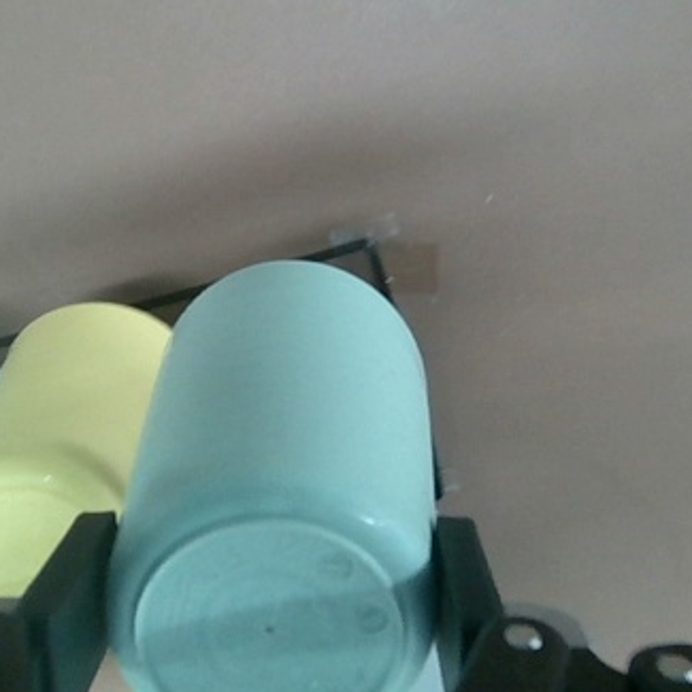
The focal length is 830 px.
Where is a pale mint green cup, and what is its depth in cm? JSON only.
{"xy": [271, 588], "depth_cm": 13.1}
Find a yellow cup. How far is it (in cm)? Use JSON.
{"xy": [47, 456], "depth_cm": 24.0}
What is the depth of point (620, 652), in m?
0.43
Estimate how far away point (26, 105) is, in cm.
36.0
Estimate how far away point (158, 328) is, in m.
0.30
